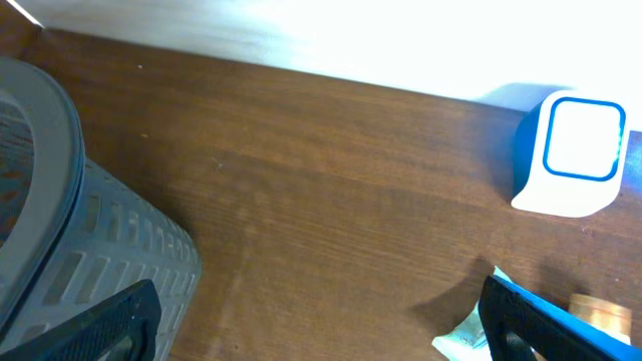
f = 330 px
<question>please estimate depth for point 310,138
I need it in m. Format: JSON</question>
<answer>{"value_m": 0.456}</answer>
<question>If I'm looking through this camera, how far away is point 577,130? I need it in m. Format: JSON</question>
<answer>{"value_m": 0.348}</answer>
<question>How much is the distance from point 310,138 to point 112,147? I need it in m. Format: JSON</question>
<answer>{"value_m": 0.290}</answer>
